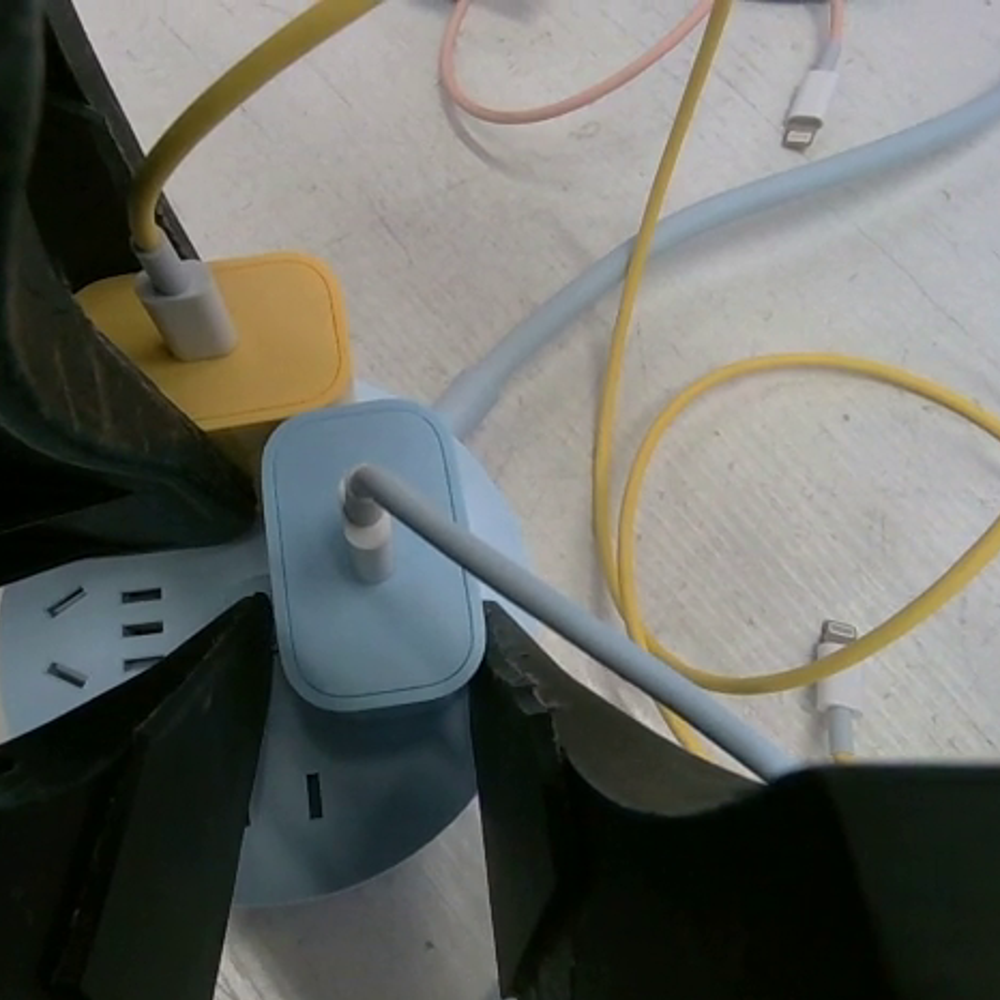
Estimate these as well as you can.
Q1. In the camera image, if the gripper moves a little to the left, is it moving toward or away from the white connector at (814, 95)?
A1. Away from.

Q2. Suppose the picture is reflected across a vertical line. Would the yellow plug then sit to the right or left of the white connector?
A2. Right.

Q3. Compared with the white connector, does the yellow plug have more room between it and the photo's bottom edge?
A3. No.

